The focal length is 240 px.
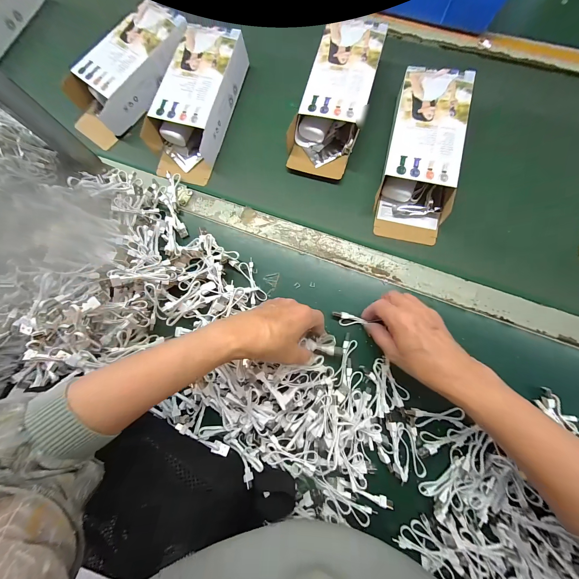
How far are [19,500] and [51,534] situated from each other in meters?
0.03

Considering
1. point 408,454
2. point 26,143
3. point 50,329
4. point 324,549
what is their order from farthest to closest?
point 26,143, point 408,454, point 50,329, point 324,549

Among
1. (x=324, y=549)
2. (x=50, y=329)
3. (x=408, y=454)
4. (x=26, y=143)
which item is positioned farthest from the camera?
(x=26, y=143)

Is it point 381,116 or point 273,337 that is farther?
point 381,116

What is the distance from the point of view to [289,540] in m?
0.24

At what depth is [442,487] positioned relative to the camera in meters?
0.30

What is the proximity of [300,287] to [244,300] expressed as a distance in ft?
0.28

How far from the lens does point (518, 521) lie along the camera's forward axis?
0.908 ft

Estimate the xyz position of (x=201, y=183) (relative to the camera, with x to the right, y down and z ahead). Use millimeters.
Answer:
(-149, -180, 415)

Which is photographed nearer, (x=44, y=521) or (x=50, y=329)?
(x=44, y=521)

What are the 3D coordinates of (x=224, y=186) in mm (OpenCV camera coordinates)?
(-109, -173, 411)

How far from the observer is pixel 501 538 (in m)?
0.28

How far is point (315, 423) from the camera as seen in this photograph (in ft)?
1.01

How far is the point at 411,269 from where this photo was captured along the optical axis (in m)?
0.36

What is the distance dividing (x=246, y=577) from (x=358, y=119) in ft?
1.76

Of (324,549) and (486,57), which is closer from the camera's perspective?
(324,549)

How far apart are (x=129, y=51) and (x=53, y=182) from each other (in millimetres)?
248

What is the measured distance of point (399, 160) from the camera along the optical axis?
1.130ft

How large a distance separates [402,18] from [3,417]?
0.76m

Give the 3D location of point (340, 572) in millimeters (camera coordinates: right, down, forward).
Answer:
(46, 257, 222)

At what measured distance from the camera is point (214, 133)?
15.72 inches

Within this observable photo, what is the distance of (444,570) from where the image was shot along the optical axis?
0.905ft

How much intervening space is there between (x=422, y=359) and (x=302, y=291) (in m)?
0.17
